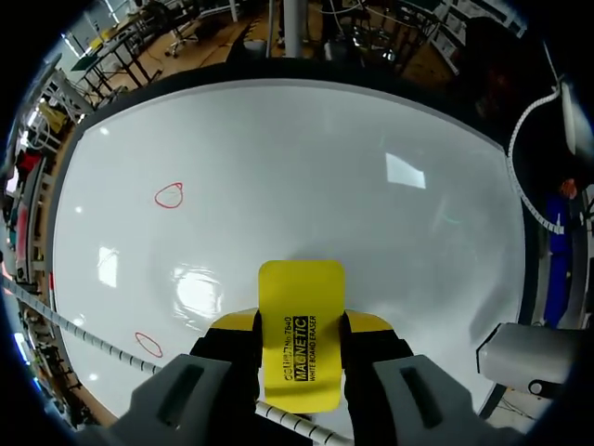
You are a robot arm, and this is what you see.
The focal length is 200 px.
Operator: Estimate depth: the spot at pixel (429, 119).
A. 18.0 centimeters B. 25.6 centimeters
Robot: A. 18.0 centimeters
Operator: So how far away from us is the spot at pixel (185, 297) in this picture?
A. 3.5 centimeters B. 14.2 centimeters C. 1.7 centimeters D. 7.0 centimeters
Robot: B. 14.2 centimeters
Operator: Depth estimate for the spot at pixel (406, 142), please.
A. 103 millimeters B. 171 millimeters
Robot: B. 171 millimeters
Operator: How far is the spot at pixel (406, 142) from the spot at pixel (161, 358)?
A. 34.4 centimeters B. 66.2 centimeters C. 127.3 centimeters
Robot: A. 34.4 centimeters
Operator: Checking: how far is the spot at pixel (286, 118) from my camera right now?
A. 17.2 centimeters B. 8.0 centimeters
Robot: A. 17.2 centimeters
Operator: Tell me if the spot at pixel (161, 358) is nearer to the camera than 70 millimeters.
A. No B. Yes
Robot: A. No
